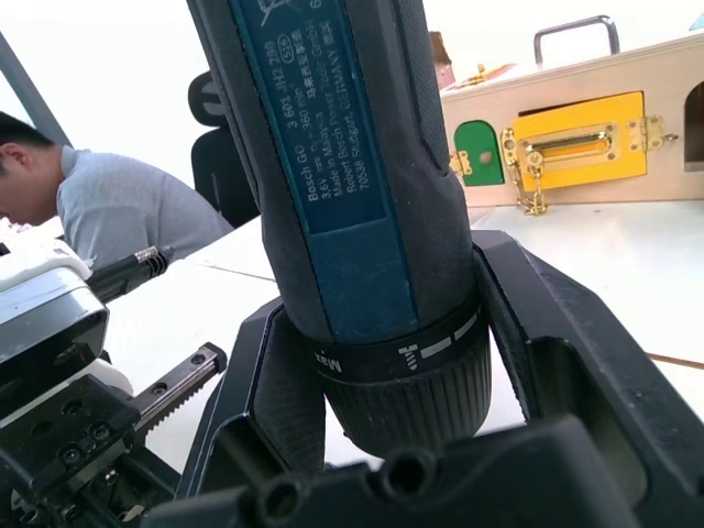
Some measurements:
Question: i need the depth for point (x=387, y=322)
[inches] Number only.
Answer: 2.7

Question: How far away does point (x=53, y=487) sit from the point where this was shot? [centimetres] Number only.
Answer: 11.2

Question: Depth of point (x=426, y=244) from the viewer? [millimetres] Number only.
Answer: 65

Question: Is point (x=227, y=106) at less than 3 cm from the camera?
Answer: nope

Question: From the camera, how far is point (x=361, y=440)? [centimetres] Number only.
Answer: 8.3

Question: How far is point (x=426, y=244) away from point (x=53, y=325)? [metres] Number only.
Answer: 0.107

